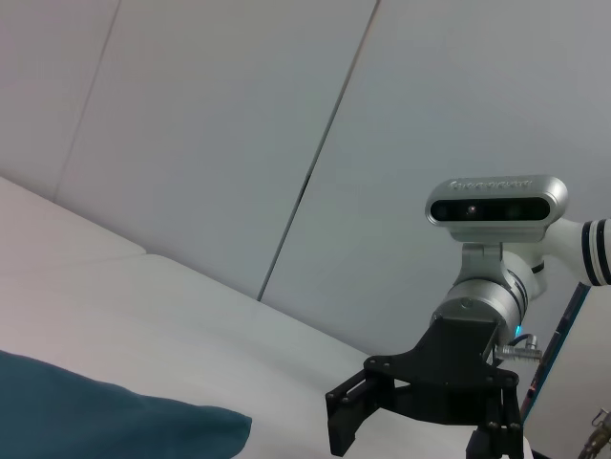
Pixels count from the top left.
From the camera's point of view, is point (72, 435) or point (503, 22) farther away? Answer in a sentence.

Between point (503, 22) and point (72, 435), the object deeper in the scene is point (503, 22).

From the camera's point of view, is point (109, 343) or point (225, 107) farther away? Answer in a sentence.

Between point (225, 107) and point (109, 343), the object deeper in the scene is point (225, 107).

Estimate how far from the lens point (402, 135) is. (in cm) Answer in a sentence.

The camera sees point (402, 135) at a depth of 82.5 centimeters.

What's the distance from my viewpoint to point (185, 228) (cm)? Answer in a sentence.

By my estimate, point (185, 228) is 92.6 centimeters from the camera.

